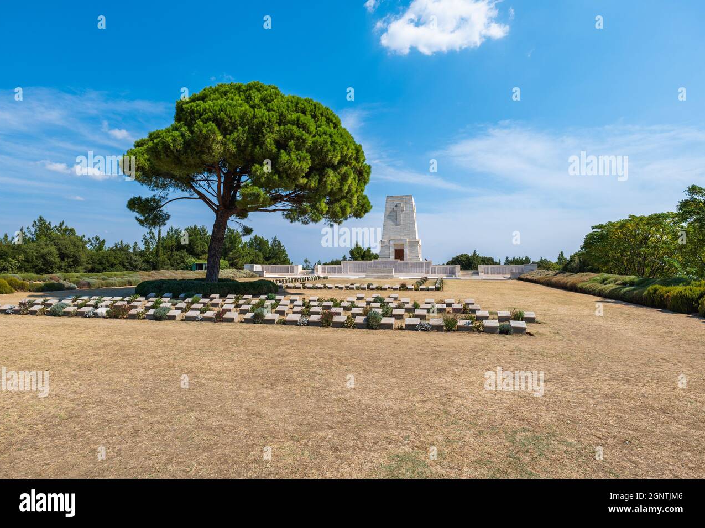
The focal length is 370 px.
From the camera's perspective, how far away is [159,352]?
7.44 metres

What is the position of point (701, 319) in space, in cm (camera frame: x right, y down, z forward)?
(1059, 168, 1141)

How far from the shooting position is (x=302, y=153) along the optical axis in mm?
17491

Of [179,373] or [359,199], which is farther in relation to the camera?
[359,199]

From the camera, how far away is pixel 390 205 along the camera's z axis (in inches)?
2014

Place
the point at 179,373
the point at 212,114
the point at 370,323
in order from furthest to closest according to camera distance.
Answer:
the point at 212,114 > the point at 370,323 > the point at 179,373

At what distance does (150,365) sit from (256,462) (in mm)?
4159

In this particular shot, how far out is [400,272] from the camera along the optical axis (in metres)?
46.2

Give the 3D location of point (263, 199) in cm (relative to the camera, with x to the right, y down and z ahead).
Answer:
(-413, -302, 1739)

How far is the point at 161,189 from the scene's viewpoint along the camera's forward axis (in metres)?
20.7

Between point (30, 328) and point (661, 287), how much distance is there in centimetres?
2097

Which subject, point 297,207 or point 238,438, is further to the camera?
point 297,207

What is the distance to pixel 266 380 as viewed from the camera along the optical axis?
5.62 meters

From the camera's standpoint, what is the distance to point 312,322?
35.6 feet

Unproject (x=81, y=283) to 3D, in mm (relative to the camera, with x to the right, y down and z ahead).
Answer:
(-16554, 1199, 22844)

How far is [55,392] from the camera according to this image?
5118 millimetres

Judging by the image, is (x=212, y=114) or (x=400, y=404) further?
(x=212, y=114)

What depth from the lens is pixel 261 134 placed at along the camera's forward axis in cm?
1761

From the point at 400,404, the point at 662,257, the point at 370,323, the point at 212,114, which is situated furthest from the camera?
the point at 662,257

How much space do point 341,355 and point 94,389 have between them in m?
3.95

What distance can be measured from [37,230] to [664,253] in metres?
61.4

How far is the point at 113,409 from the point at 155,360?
2354mm

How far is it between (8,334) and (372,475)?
10474mm
